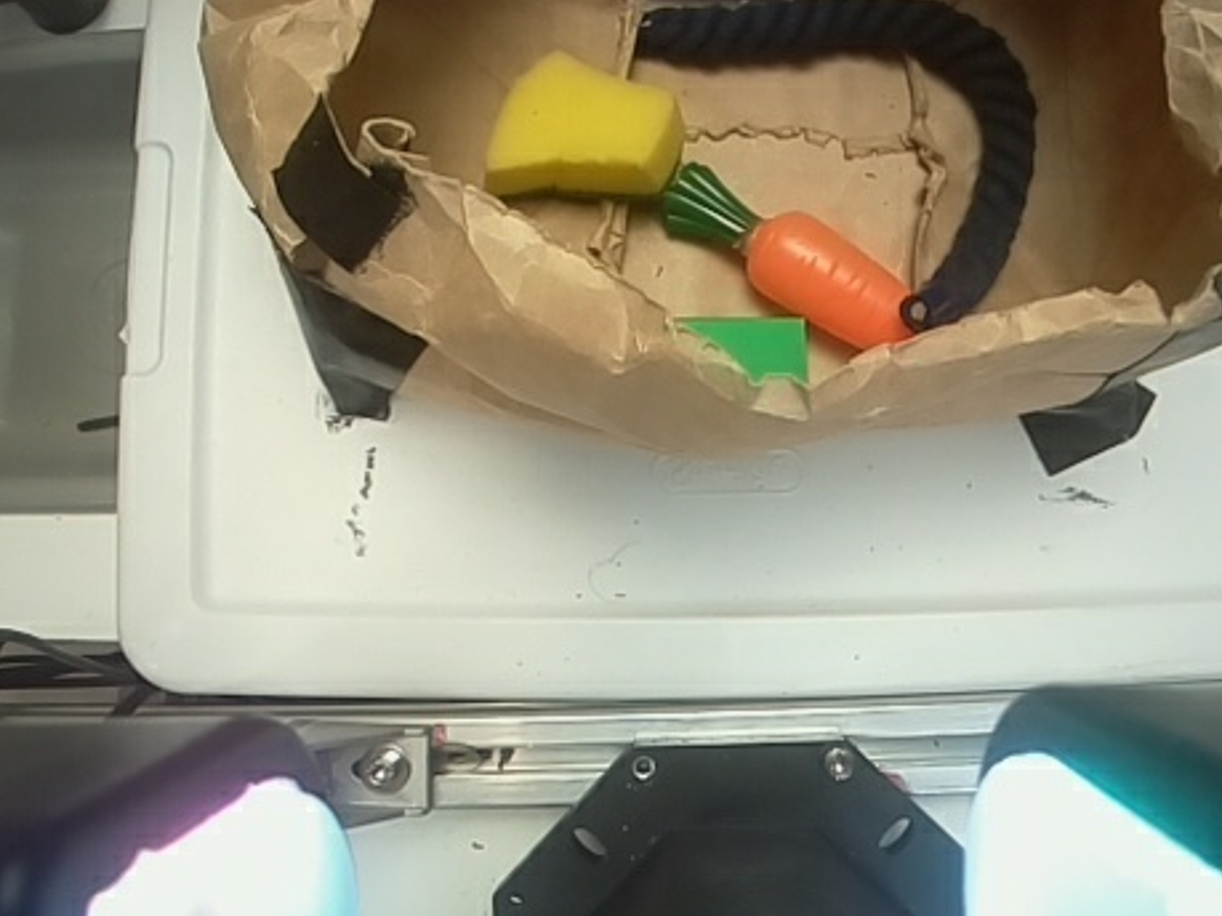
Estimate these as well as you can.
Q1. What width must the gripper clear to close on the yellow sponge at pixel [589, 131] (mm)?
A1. 39

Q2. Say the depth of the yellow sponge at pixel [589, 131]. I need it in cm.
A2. 26.5

